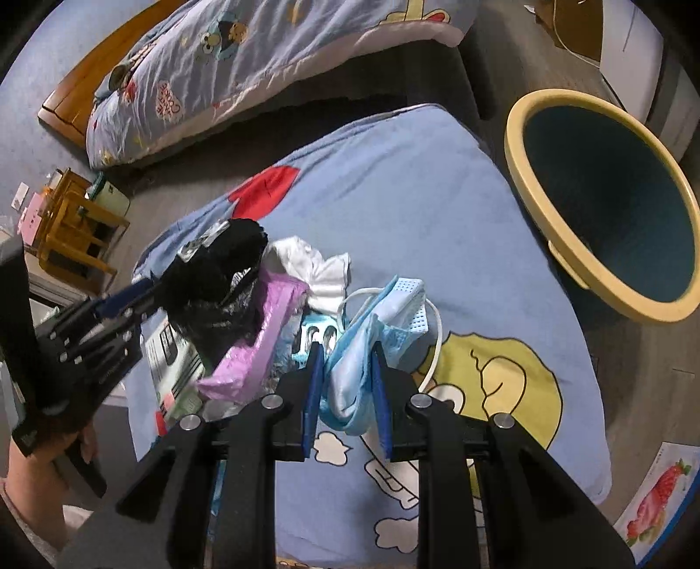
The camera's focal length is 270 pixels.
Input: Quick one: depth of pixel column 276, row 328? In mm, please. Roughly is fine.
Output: 189 millimeters
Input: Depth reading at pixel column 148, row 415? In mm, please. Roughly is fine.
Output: 243 millimeters
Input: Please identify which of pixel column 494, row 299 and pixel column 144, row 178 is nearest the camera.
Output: pixel column 494, row 299
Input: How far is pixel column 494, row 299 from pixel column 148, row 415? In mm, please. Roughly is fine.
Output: 391 millimeters
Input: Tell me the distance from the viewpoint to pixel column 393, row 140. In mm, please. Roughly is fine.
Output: 240 millimeters
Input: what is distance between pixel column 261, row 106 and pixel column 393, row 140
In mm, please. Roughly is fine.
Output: 457 millimeters
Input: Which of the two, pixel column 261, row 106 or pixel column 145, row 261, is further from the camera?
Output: pixel column 261, row 106
